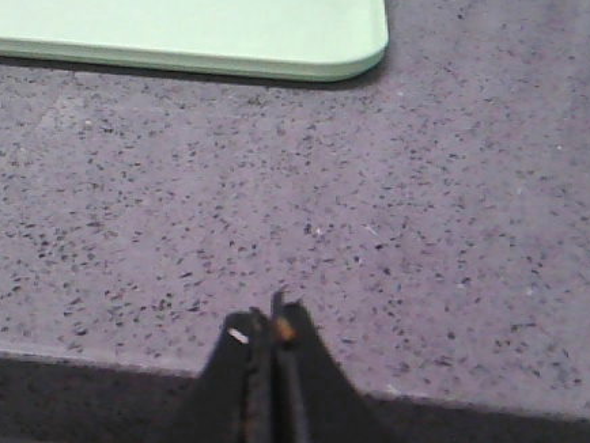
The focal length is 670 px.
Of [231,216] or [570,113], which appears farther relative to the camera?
[570,113]

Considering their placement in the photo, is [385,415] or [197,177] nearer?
[385,415]

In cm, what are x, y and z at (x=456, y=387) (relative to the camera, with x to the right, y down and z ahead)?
(4.0, 4.2, 17.6)

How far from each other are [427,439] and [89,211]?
0.125m

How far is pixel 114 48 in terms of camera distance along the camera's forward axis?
0.292 metres

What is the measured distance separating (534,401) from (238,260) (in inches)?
3.52

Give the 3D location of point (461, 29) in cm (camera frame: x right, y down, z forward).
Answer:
(9.0, -10.4, 36.3)

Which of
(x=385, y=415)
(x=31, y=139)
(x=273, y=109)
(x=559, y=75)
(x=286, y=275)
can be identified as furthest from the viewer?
(x=559, y=75)

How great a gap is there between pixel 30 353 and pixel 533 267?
14.9 cm

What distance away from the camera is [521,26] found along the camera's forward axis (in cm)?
37.1

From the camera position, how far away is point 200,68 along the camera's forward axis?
29.7 centimetres

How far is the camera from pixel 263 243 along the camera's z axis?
0.213 metres

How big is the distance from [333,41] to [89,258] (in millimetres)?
186

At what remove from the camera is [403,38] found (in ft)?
1.143

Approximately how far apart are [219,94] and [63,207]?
0.097m

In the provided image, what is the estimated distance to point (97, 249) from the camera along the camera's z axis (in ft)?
0.676

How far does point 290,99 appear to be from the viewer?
289 millimetres

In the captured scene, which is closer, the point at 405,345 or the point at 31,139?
the point at 405,345

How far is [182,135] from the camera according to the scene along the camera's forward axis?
0.262 metres

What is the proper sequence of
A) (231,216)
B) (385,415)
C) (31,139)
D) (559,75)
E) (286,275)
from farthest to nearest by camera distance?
1. (559,75)
2. (31,139)
3. (231,216)
4. (286,275)
5. (385,415)

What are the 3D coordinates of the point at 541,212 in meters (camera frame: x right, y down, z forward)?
(0.084, -0.003, 0.237)

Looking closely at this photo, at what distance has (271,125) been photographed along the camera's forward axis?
27.2 centimetres

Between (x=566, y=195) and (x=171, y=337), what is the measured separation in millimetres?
150
